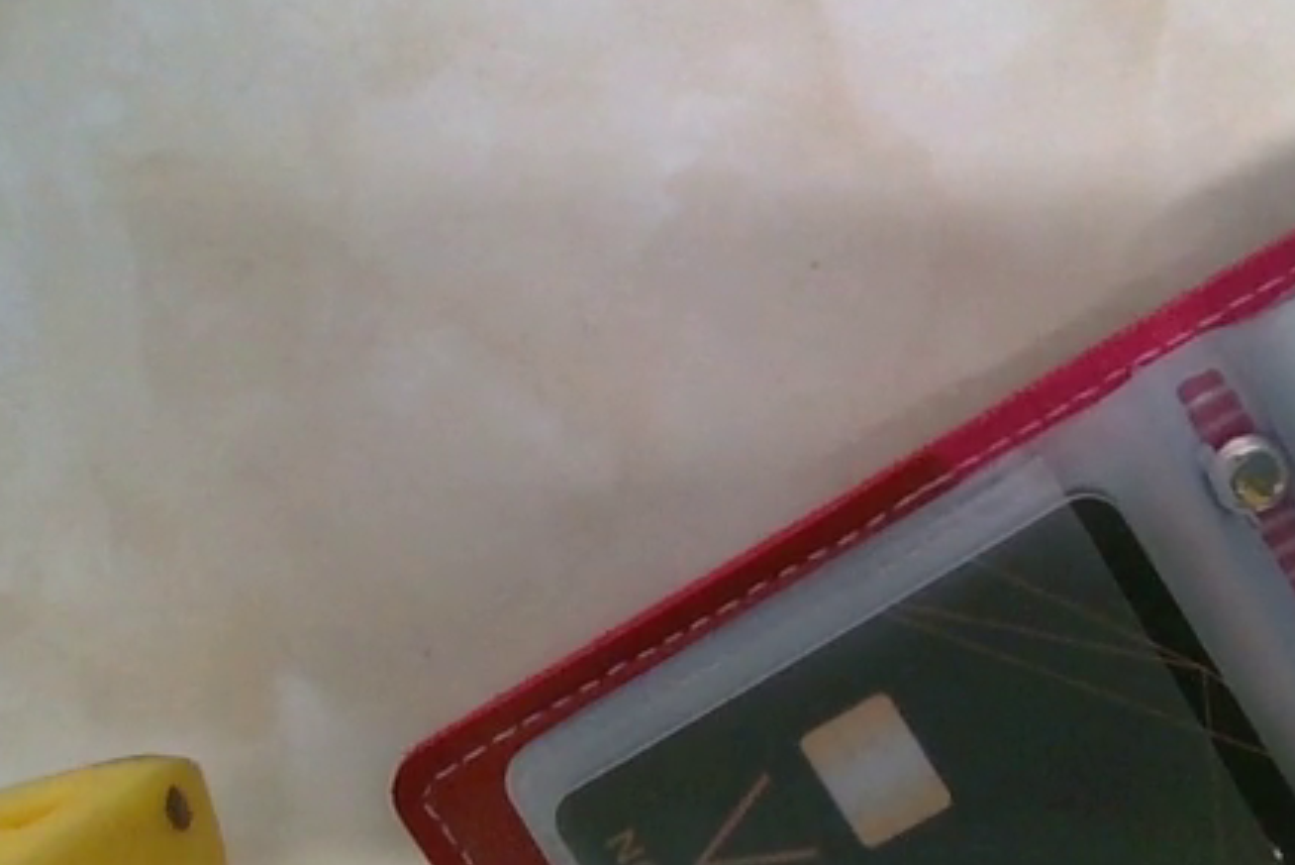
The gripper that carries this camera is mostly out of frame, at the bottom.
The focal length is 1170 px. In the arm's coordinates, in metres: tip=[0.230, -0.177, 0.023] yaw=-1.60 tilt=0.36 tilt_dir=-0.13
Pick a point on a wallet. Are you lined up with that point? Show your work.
Wallet: pixel (987, 792)
Going straight down, the gripper lands at: (794, 810)
Gap right in the picture ≈ 0.016 m
Gap up in the picture ≈ 0.001 m
Picture right, in the arm's axes = (cos(yaw), sin(yaw)) = (cos(-1.60), sin(-1.60)) = (-0.029, -1.000)
Picture up, in the arm's axes = (-sin(yaw), cos(yaw)) = (1.000, -0.029)
Move = gap right * picture right + gap up * picture up = 0.016 * (-0.029, -1.000) + 0.001 * (1.000, -0.029) = (0.001, -0.016) m
New position = tip + move = (0.230, -0.177) + (0.001, -0.016) = (0.231, -0.193) m
Length of the move = sqrt(0.001^2 + (-0.016)^2) = 0.016 m
Lined up (within 0.02 m)? 0.016 < 0.02, so yes
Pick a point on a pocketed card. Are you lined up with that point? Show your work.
Pocketed card: pixel (987, 851)
Going straight down, the gripper lands at: (794, 810)
Gap right in the picture ≈ 0.016 m
Gap up in the picture ≈ -0.003 m
Picture right, in the arm's axes = (cos(yaw), sin(yaw)) = (cos(-1.60), sin(-1.60)) = (-0.029, -1.000)
Picture up, in the arm's axes = (-sin(yaw), cos(yaw)) = (1.000, -0.029)
Move = gap right * picture right + gap up * picture up = 0.016 * (-0.029, -1.000) + (-0.003) * (1.000, -0.029) = (-0.003, -0.016) m
New position = tip + move = (0.230, -0.177) + (-0.003, -0.016) = (0.227, -0.193) m
Length of the move = sqrt((-0.003)^2 + (-0.016)^2) = 0.016 m
Lined up (within 0.02 m)? 0.016 < 0.02, so yes
